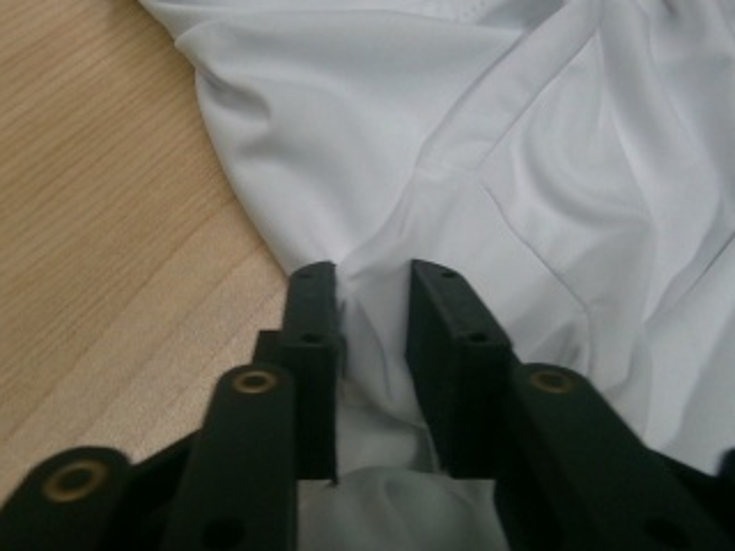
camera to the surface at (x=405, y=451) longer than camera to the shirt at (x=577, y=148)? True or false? false
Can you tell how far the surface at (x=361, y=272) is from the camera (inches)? Approximately 3.8 in.
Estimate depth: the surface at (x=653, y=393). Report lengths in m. Roughly 0.101 m.
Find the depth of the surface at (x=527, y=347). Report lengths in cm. Its depth is about 9.9 cm.
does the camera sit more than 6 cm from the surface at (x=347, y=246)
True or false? true
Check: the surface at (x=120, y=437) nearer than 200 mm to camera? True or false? true
